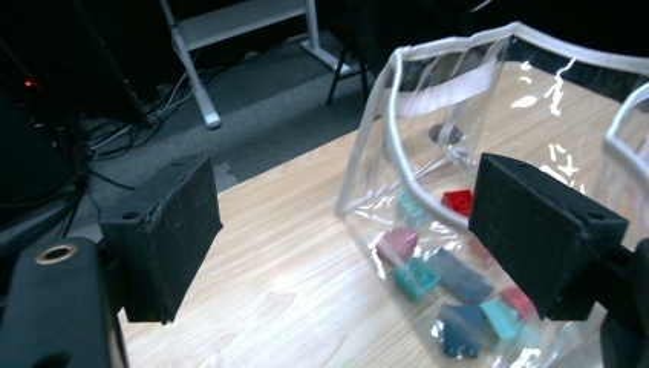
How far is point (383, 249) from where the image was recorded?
0.35 m

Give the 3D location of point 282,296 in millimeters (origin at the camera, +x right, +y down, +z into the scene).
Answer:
(-43, 114, 338)

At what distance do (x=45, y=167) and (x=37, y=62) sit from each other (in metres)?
0.62

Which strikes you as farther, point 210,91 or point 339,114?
point 210,91

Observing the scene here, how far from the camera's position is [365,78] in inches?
47.73

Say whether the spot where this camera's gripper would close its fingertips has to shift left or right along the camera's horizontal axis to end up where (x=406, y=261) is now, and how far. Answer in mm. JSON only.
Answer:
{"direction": "right", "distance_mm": 76}

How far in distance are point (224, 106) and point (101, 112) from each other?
57.0 cm

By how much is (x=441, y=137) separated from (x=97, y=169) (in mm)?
1631

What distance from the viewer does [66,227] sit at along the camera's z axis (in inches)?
50.63

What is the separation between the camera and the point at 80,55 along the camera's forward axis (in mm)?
1300

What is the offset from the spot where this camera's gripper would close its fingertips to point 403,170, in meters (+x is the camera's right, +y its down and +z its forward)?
(0.034, -0.002, 0.057)

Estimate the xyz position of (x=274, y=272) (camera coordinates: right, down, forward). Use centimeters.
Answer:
(-5.4, 9.4, 35.8)

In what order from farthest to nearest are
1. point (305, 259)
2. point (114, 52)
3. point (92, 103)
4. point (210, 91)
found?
1. point (210, 91)
2. point (114, 52)
3. point (92, 103)
4. point (305, 259)

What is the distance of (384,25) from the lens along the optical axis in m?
1.02

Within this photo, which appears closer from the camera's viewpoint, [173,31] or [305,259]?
[305,259]

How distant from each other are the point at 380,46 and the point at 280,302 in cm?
94.0

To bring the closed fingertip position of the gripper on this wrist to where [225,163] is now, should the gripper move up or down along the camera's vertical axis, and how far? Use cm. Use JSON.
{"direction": "up", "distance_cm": 8.8}

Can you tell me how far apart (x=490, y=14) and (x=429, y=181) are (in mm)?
1143

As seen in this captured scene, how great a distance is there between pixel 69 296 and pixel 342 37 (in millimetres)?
1347

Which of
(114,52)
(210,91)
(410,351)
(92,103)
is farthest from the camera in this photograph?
(210,91)

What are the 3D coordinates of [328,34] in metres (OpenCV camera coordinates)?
(0.026, -0.998, 2.211)

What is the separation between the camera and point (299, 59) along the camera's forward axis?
205.9 cm

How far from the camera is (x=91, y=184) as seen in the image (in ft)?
4.74

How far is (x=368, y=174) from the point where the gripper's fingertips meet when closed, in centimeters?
29.7

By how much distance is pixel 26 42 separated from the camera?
138.7 cm

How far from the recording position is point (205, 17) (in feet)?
5.55

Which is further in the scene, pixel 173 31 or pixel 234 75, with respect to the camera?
pixel 234 75
